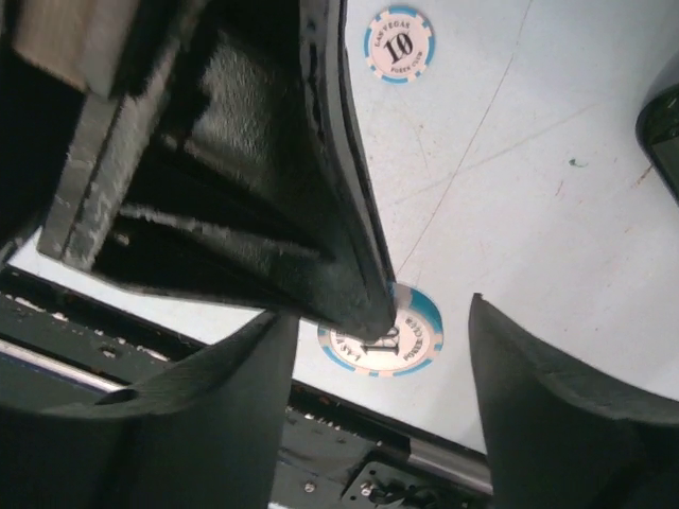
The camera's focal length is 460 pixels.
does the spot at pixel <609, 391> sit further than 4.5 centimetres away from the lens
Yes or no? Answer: Yes.
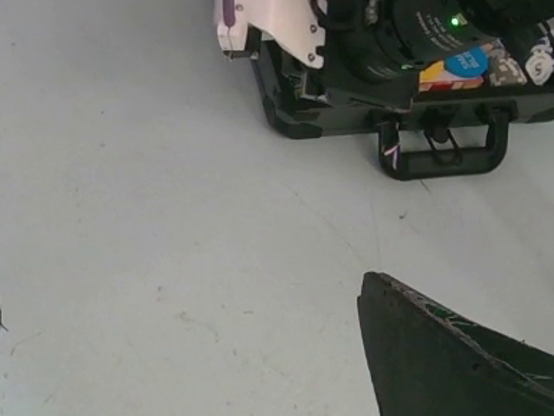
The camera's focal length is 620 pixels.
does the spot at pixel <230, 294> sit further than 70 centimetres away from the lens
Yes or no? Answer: No.
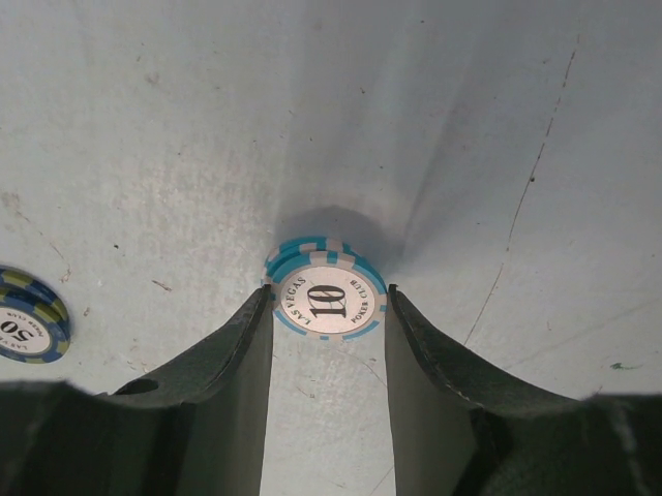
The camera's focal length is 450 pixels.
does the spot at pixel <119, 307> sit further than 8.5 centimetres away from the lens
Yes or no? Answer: Yes.
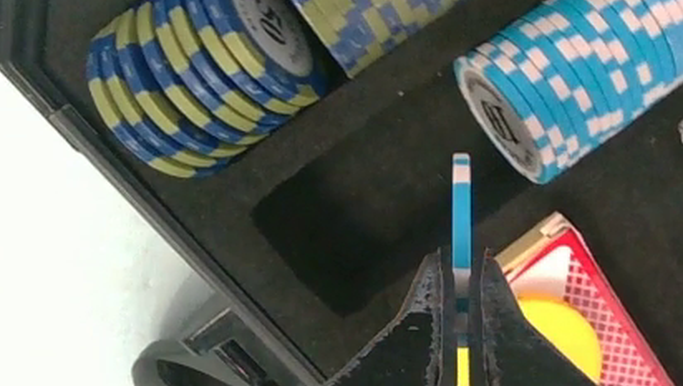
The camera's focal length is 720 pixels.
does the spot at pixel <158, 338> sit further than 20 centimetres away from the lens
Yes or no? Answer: Yes.
